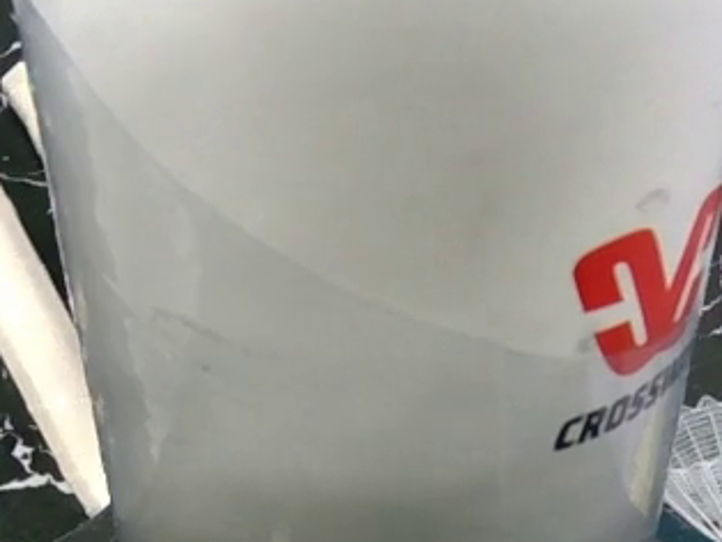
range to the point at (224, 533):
7.6 centimetres.
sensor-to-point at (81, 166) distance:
6.9 centimetres.
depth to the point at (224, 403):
7.0 centimetres.
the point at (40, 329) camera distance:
30.2 centimetres.
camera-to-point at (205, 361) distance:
6.9 centimetres.
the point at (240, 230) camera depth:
6.3 centimetres.
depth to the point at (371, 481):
6.9 centimetres.
